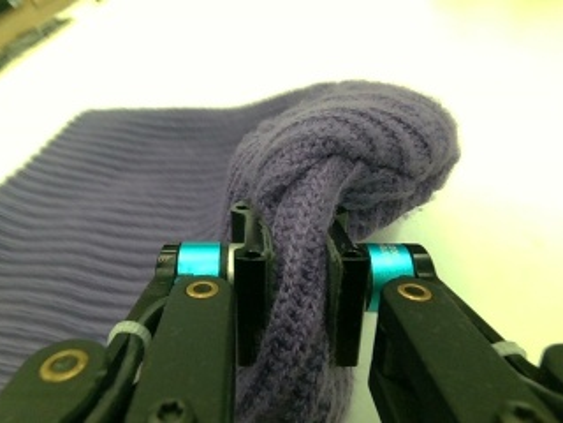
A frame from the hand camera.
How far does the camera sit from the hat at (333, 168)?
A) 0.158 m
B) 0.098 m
B

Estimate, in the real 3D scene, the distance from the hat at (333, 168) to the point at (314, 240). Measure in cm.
2.1 cm

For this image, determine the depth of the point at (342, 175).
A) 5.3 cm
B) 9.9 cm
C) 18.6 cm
B

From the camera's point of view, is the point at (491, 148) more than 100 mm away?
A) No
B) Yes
B

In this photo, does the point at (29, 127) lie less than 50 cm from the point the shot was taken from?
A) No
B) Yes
B

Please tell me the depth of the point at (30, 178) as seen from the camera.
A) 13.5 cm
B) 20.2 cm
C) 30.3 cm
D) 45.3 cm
B

